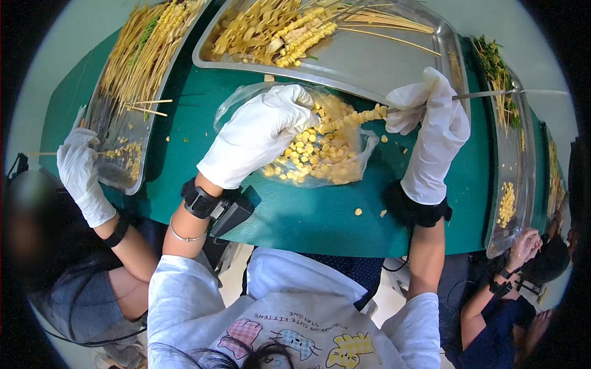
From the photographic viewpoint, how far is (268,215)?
285 mm

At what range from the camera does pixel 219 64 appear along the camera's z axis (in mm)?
220

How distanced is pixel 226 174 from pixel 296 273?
26.1 cm

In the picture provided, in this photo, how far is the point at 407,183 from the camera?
7.85 inches

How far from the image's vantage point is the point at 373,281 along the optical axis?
0.39 metres

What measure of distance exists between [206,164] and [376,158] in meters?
0.24

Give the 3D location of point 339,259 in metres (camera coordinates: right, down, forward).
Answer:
(0.097, 0.162, 0.377)

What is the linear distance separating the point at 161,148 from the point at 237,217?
198 mm

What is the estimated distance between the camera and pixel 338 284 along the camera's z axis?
0.35 metres

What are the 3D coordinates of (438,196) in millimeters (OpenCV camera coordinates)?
(163, 13, 171)

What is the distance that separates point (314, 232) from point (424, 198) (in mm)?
166

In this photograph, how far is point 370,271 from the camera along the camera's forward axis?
1.271 ft

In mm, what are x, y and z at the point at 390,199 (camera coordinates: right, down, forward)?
(150, 24, 272)

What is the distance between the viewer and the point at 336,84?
21.8cm

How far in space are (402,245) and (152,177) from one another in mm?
464

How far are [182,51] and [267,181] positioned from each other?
0.33 meters

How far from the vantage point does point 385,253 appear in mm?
279

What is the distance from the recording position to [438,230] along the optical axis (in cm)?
20.5
